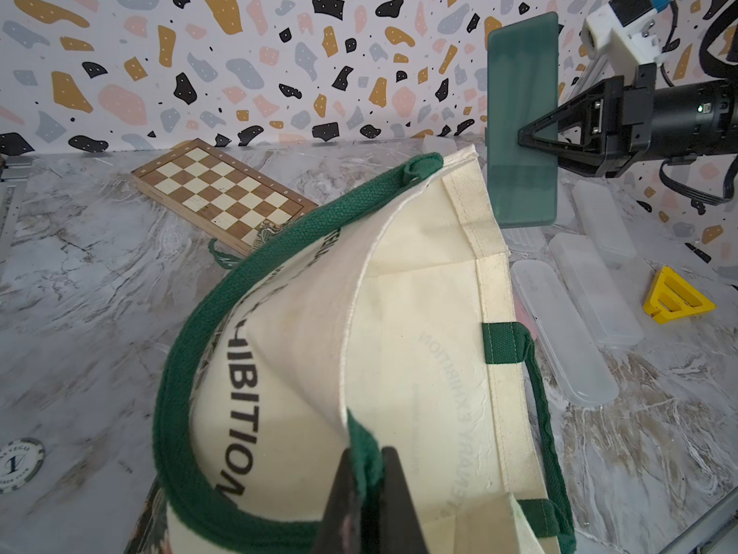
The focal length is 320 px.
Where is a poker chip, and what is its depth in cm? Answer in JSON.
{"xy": [14, 463], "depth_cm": 27.6}
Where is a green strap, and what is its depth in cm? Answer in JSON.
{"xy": [507, 337], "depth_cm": 28.3}
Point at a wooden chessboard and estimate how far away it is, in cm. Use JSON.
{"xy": [219, 193], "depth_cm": 46.2}
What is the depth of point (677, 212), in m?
0.721
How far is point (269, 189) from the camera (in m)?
0.486
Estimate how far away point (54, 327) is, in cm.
34.5
